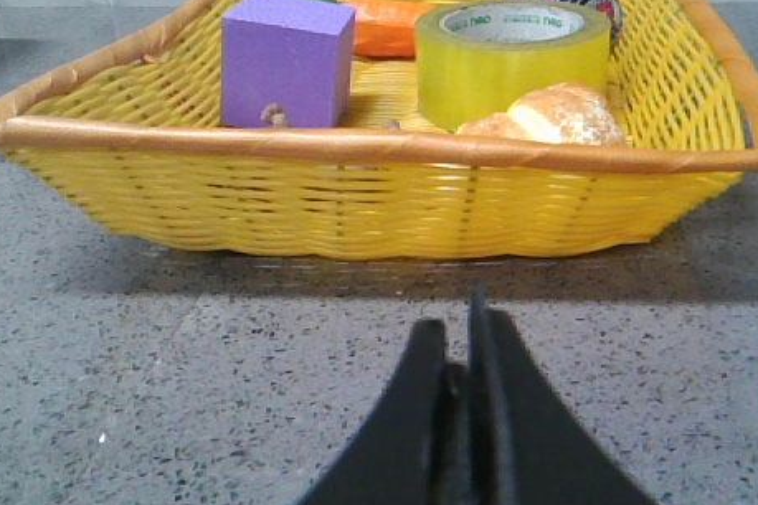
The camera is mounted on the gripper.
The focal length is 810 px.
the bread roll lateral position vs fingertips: Right: 37 millimetres.
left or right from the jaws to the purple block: Left.
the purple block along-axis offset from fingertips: 306 millimetres.
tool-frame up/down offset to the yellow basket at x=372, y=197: Down: 41 millimetres.
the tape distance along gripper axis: 304 millimetres.
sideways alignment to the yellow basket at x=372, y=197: Left: 31 millimetres.
